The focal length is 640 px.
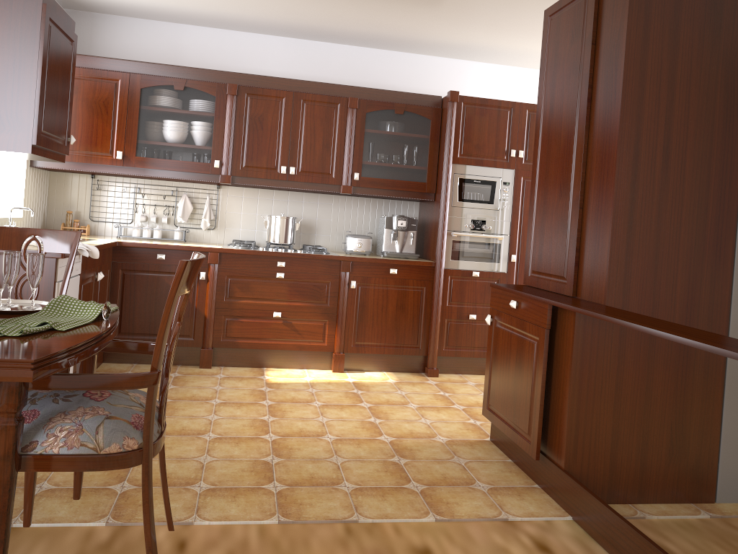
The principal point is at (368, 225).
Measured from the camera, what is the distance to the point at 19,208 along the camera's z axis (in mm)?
3634

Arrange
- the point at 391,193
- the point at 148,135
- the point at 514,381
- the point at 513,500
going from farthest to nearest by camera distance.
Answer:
the point at 391,193
the point at 148,135
the point at 514,381
the point at 513,500

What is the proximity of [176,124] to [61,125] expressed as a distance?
110 centimetres

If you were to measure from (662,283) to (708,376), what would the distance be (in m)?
0.45

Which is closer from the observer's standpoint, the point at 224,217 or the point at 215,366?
the point at 215,366

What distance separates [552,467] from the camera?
102 inches

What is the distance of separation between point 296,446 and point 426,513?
31.9 inches

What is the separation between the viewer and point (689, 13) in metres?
2.59

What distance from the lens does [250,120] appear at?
4.45 m

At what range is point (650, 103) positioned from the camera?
2.56 m

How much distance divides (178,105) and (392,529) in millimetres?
3170

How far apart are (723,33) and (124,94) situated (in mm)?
3532

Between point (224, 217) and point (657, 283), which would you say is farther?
point (224, 217)

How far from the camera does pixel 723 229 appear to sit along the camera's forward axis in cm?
263

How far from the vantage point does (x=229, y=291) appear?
433 cm

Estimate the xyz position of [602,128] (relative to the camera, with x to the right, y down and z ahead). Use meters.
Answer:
(0.97, -0.41, 2.66)

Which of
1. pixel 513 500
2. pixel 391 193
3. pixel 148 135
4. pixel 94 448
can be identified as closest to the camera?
pixel 94 448

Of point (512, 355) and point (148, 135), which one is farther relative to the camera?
point (148, 135)

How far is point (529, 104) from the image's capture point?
471 centimetres

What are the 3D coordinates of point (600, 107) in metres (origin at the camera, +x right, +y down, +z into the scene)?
(0.98, -0.50, 2.68)

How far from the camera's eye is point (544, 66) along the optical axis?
3.20 metres

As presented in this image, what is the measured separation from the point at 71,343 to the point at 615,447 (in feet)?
6.98

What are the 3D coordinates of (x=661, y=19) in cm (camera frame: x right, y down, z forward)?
(118, -83, 256)
